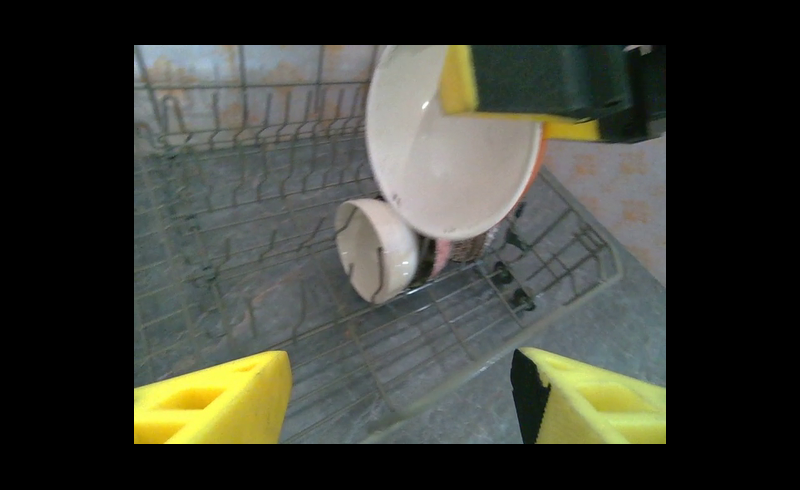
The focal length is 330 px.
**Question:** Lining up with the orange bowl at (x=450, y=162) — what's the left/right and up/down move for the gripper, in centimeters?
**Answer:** 3.1cm right / 2.9cm up.

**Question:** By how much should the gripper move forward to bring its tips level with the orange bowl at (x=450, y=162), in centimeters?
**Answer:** 14.1cm.

